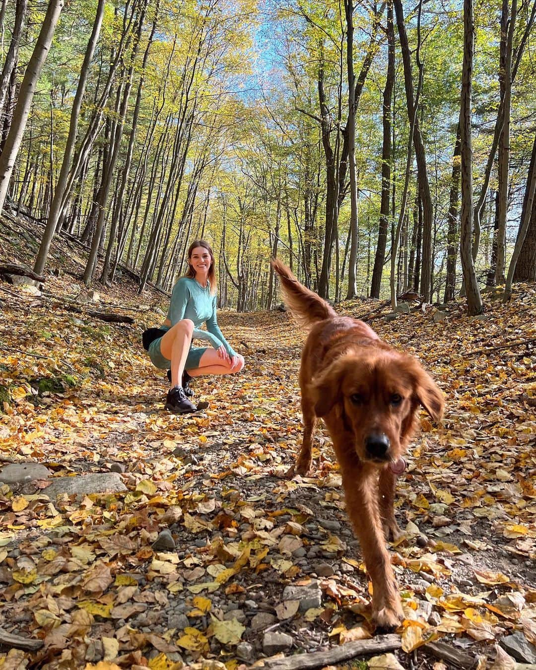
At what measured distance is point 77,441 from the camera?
13.4 feet

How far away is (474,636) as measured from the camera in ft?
5.90

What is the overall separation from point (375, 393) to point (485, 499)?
1.44m

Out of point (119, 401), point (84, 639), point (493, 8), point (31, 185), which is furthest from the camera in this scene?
point (31, 185)

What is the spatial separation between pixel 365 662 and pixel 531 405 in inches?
145

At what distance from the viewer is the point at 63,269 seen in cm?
1583

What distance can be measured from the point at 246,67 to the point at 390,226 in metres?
9.83

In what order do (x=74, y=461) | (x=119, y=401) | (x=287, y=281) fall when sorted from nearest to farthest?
(x=74, y=461) → (x=287, y=281) → (x=119, y=401)

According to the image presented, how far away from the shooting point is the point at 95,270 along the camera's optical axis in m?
19.0

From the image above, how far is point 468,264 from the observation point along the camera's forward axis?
8.74 meters

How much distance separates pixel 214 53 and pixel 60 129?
10.3 meters

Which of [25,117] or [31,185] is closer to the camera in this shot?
[25,117]

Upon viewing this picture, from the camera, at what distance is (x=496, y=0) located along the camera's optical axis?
11461 mm

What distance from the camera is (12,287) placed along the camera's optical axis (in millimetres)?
8906

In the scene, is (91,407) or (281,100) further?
(281,100)

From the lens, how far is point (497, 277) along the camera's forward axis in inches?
412

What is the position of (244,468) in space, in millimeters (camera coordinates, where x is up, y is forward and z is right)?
(-1151, 3668, -199)

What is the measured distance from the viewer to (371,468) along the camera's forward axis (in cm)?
231

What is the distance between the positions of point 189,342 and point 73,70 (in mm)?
16067

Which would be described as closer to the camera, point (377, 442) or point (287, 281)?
point (377, 442)

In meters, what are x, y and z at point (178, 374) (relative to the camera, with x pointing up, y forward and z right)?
(-0.49, 5.32, -1.12)

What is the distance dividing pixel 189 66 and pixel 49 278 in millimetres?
11118

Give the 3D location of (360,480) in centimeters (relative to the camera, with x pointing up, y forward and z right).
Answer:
(-78, 226, 49)
